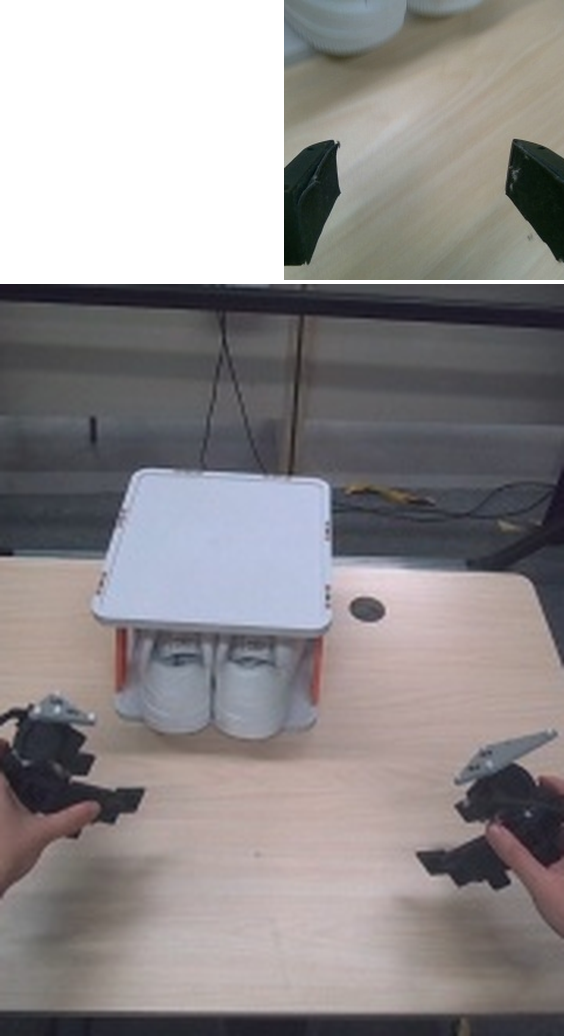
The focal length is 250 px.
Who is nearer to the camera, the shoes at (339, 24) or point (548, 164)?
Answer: Point (548, 164).
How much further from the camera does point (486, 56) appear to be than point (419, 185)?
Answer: 2 inches.
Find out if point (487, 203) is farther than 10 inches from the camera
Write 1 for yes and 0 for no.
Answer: 0
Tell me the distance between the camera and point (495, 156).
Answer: 8 inches.
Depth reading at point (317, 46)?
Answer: 7 inches.
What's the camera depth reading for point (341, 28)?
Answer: 6 inches.
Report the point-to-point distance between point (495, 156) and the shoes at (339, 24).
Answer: 6 inches.
